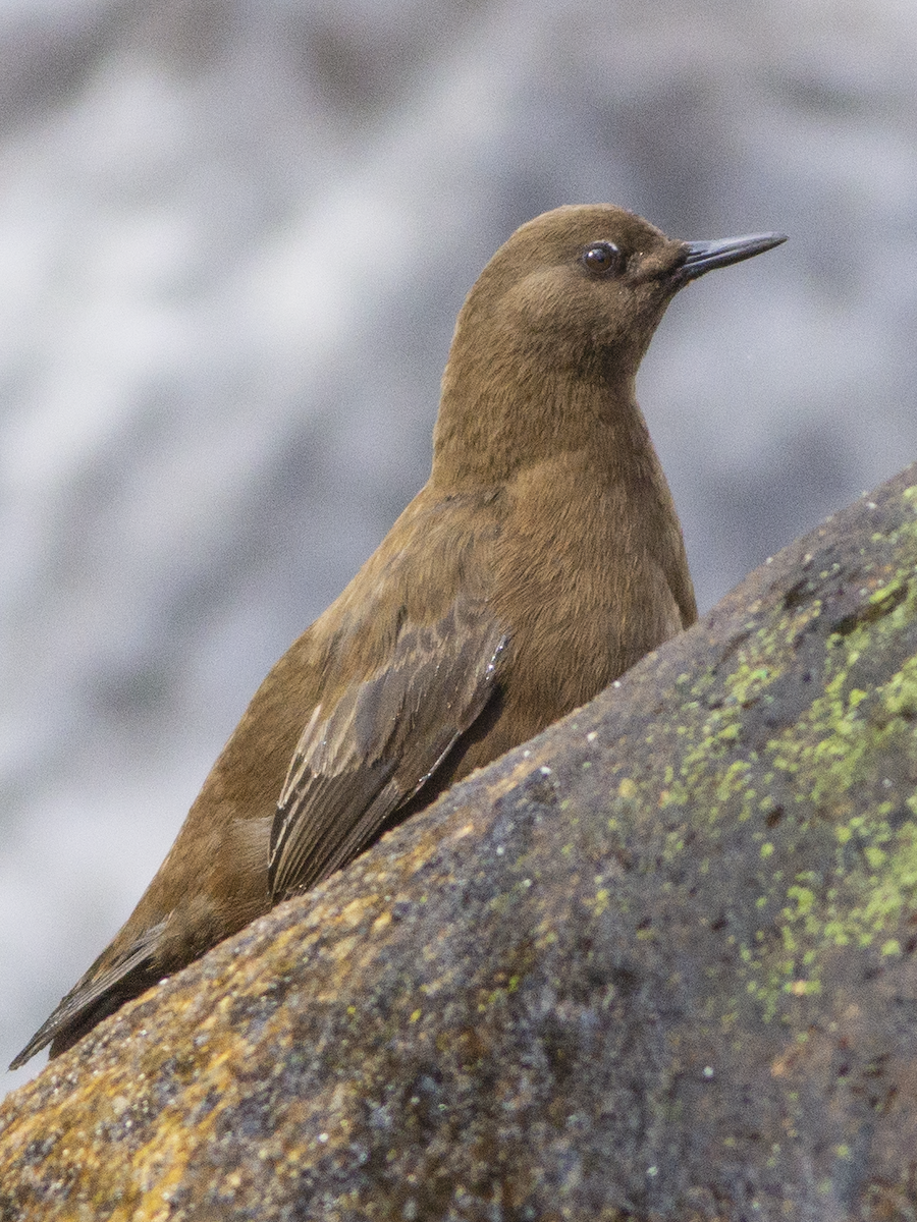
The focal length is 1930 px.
Prompt: Let me know the depth of the brown dipper. I need it in millimeters.
Response: 323 mm.

